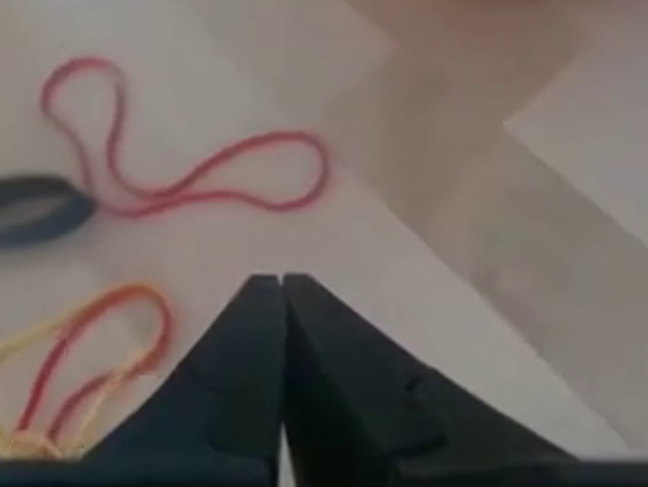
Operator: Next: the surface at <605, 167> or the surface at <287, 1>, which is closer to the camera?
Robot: the surface at <605, 167>
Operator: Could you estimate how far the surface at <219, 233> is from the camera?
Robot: 257 mm
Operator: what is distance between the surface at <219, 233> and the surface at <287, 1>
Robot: 104 mm
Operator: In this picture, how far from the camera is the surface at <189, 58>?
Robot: 289 mm
